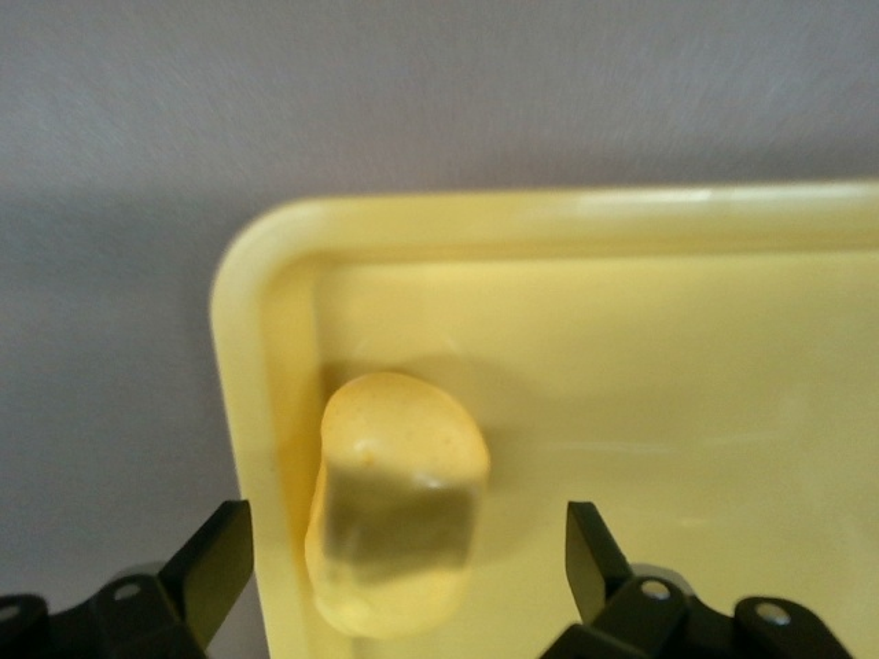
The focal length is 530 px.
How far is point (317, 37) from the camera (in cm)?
16.3
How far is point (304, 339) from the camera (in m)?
0.193
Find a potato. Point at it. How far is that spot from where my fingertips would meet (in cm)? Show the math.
Where the fingertips would meet: pixel (410, 536), depth ~ 16.4 cm
Potato: pixel (397, 522), depth ~ 18.4 cm
Ahead = object depth - fingertip depth = 18.4 - 16.4 = 2.0 cm
Right of the fingertips ~ -0.6 cm
Down from the fingertips ~ 0.2 cm
Distance = sqrt(ahead**2 + right**2 + down**2) = sqrt(2.0**2 + (-0.6)**2 + 0.2**2) = 2.1 cm
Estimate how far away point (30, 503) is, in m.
0.210
